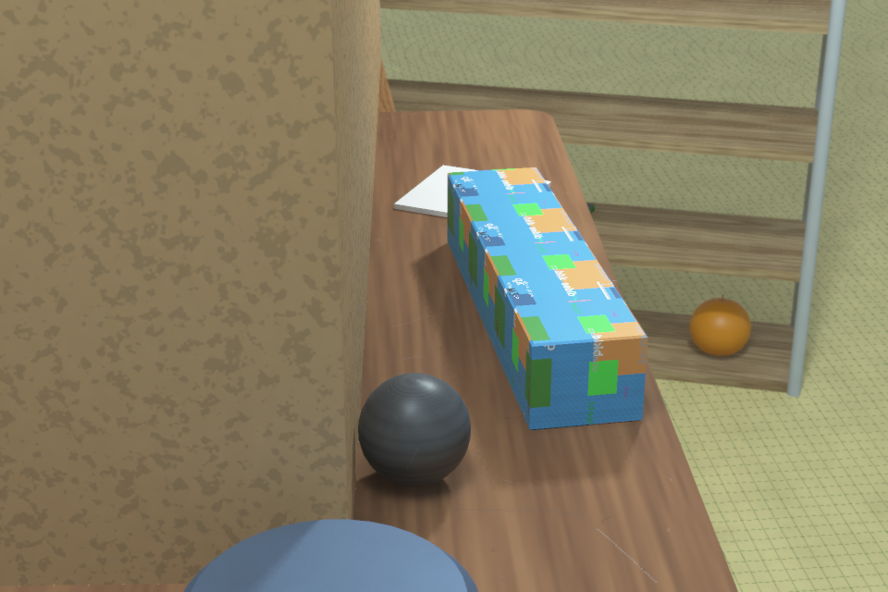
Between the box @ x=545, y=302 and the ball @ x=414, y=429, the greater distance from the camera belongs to the box.
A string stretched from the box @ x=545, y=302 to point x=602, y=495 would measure 3.5 inches.
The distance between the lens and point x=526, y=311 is 22.3 inches.
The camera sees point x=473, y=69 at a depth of 124.2 inches.
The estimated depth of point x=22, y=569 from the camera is 18.3 inches.
